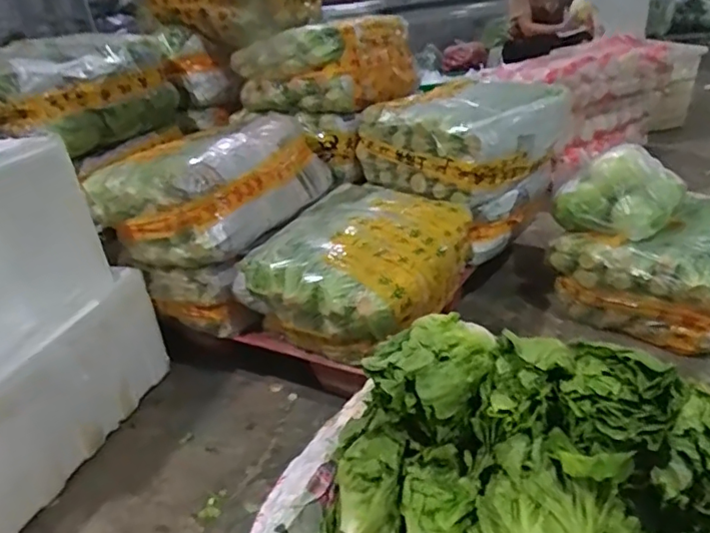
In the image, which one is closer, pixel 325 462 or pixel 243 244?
pixel 325 462

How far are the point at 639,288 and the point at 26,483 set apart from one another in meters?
1.369

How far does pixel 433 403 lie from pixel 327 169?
108.8 cm

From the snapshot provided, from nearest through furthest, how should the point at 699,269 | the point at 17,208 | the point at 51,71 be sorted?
the point at 17,208
the point at 699,269
the point at 51,71

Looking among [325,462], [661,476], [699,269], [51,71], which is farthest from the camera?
[51,71]

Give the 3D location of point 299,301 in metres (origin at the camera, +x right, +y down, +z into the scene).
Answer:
(-0.114, 0.071, 1.152)

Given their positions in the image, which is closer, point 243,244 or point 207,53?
point 243,244

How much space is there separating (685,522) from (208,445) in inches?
37.77

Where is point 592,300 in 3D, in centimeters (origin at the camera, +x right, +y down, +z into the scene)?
(60.0, 8.5, 141.6)

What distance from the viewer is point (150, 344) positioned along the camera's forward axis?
1387 mm

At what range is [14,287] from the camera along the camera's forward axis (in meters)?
1.238

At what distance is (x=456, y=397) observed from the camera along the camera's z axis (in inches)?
22.84

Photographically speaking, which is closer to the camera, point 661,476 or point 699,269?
point 661,476

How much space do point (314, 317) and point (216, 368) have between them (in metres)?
0.435

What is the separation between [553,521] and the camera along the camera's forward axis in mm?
496

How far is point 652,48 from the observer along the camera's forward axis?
2241 mm

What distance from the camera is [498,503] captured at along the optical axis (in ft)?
1.704

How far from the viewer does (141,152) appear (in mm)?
1459

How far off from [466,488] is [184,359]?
1088 millimetres

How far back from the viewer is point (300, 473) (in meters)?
0.690

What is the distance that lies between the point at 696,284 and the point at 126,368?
1.283 m

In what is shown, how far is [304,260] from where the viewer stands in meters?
1.155

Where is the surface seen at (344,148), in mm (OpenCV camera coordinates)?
(-29, -341, 1624)
